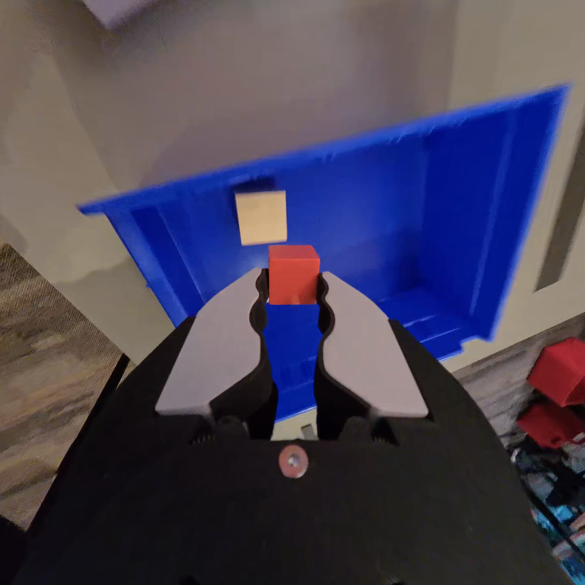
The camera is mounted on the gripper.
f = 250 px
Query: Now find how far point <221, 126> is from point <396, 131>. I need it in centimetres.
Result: 13.8 cm
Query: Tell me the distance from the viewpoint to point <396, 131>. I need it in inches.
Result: 5.2 in
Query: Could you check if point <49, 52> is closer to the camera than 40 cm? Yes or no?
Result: yes
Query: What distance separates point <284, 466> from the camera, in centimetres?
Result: 4.9 cm
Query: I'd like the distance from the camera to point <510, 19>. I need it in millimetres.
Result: 209 mm
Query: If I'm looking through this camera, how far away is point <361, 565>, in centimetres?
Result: 3.8 cm
